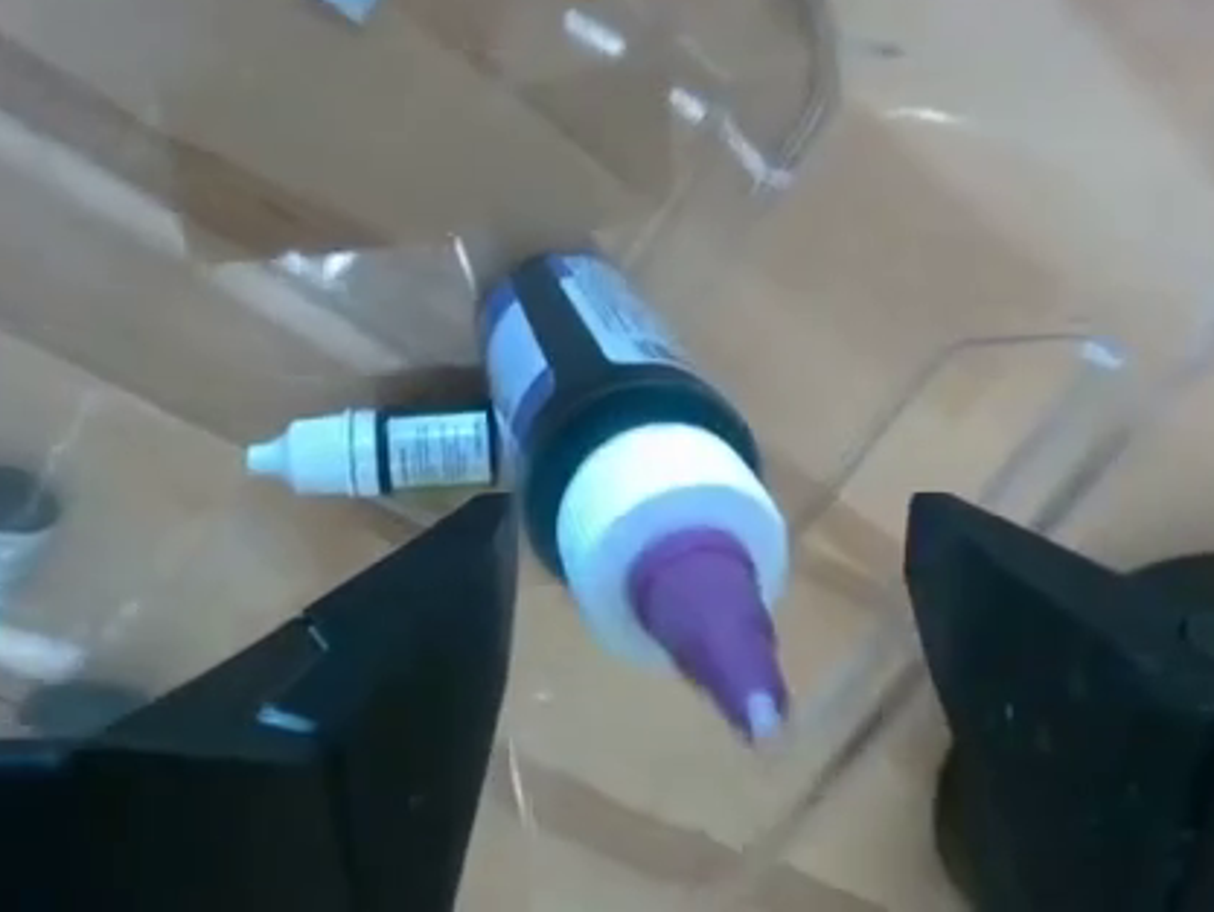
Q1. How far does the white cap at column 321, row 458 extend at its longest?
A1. about 2.5cm

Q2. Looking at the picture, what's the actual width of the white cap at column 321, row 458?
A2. about 1.5cm

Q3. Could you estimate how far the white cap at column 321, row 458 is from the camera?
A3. about 18.4cm

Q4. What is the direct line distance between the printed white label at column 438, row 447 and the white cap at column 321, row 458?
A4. about 2.2cm

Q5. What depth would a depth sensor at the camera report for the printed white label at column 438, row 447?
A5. about 18.7cm

